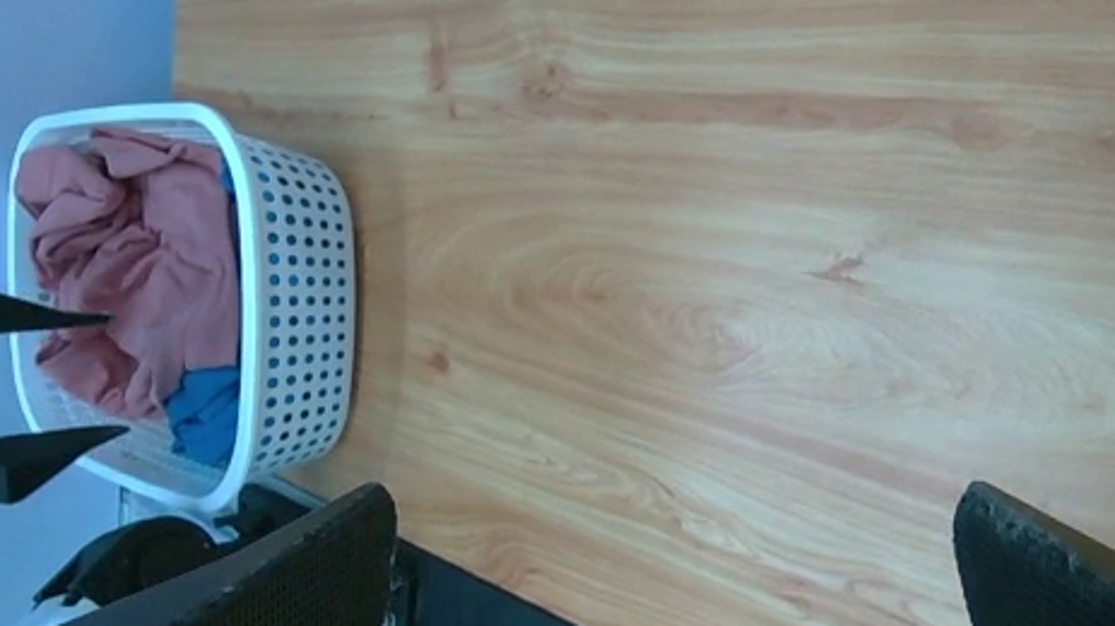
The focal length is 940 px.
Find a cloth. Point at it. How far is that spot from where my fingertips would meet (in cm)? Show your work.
Where the fingertips would meet: pixel (676, 501), depth ≈ 14.9 cm
Cloth: pixel (203, 408), depth ≈ 60.0 cm
Ahead = object depth − fingertip depth = 60.0 − 14.9 = 45.1 cm
Right of the fingertips ≈ -30.9 cm
Down from the fingertips ≈ 0.2 cm
Straight-line distance = √(ahead² + right² + down²) = √(45.1² + (-30.9)² + 0.2²) = 54.7 cm
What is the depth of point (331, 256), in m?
0.553
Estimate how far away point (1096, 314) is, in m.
0.323
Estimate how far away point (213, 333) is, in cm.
60.0
